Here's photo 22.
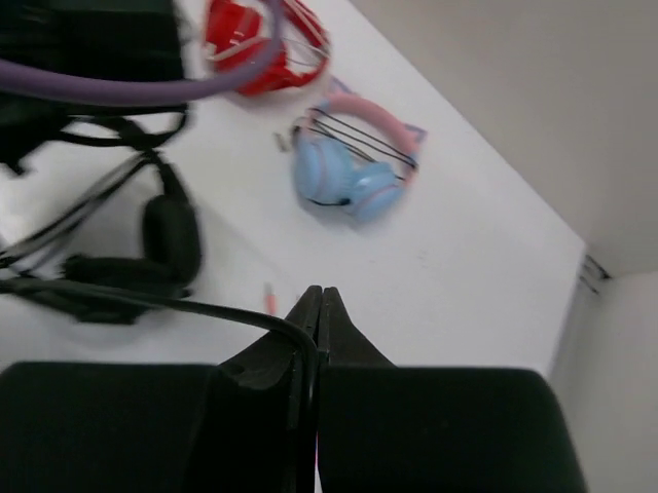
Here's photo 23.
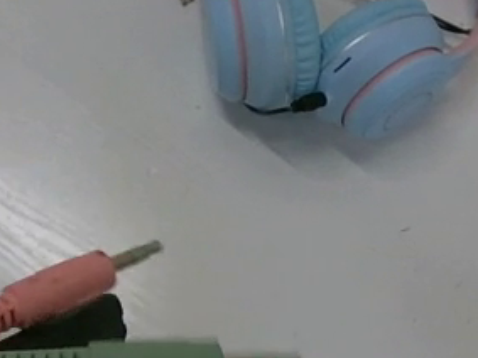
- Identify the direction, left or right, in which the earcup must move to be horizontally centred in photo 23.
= left
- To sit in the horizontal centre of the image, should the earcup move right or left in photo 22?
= right
